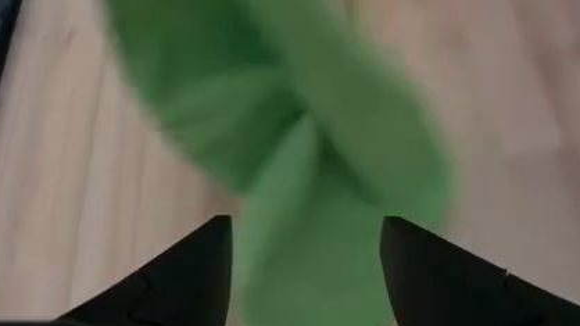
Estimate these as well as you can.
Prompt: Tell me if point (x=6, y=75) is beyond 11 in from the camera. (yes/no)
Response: yes

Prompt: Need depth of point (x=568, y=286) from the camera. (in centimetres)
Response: about 28.6 cm

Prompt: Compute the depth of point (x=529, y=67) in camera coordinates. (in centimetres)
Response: about 35.8 cm

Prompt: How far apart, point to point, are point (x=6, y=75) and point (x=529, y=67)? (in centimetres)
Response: about 51.7 cm

